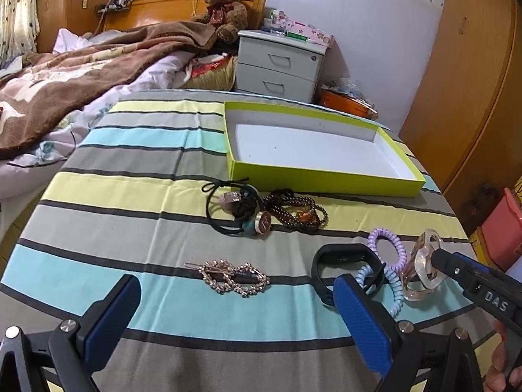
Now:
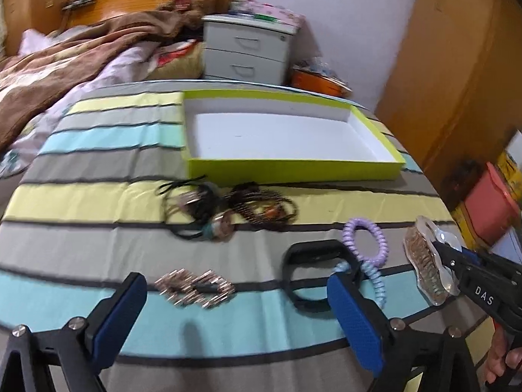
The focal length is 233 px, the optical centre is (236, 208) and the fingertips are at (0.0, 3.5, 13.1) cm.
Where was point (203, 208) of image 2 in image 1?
[244, 208]
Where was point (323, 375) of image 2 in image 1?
[345, 367]
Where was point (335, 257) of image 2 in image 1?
[360, 260]
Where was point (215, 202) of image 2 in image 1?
[255, 203]
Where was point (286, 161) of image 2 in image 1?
[320, 171]
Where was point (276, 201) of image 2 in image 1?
[309, 207]
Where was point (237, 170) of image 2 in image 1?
[276, 176]
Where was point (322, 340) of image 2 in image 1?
[345, 334]
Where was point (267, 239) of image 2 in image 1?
[300, 240]
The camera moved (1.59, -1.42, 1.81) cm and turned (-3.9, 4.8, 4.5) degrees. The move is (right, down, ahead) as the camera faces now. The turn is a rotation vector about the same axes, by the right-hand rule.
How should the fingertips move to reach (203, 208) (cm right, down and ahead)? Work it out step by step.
In image 1: (244, 208)
Lens distortion: small
Corrected for the turn = (244, 208) rotated by (3.9, -4.8, -4.5) degrees = (224, 192)
Parallax in x = 224 − 203 = 21 px
Pixels from centre = 224 − 236 = -12 px
Depth = (focal length × move right − pixels from centre × move ahead) ÷ parallax = (233 × 1.59 − (-12) × 1.81) ÷ 21 = (370.47 − (-21.72)) ÷ 21 = 392.19 ÷ 21 = 18.7 cm
Right of the camera = (x − centre x) × depth ÷ focal length = (203 − 236) × 18.7 ÷ 233 = -2.6 cm
Down from the camera = (y − centre y) × depth ÷ focal length = (208 − 208) × 18.7 ÷ 233 = 0.0 cm
Offset = (right, down, depth) − fingertips = (-2.6, 0.0, 18.7) − (0.0, 3.5, 13.1) = (-2.6, -3.5, 5.6) cm
Would closing now pinch that exact spot? no
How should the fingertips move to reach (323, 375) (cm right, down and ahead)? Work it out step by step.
In image 1: (345, 367)
Lens distortion: too large to triangulate
Estimated depth ≈ 11.9 cm
Right of the camera ≈ 5.9 cm
Down from the camera ≈ 11.3 cm
Offset = (right, down, depth) − fingertips = (5.9, 11.3, 11.9) − (0.0, 3.5, 13.1) = (5.9, 7.8, -1.2) cm
Would closing now pinch that exact spot? no
